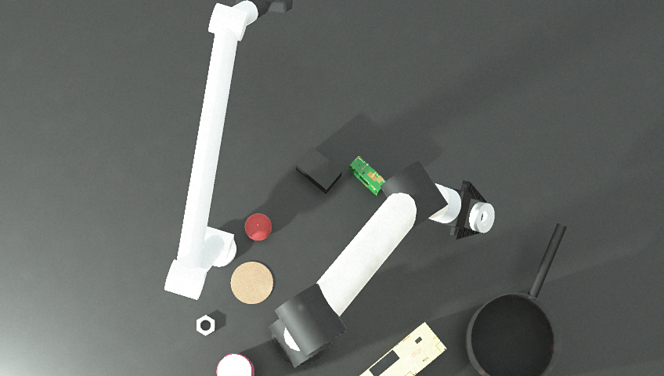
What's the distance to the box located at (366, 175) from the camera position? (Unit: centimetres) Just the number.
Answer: 314
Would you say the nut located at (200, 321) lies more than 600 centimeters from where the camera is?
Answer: No.
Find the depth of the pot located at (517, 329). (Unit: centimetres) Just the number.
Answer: 316
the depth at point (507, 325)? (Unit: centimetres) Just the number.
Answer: 316
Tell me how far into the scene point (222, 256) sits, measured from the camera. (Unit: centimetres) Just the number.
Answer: 302
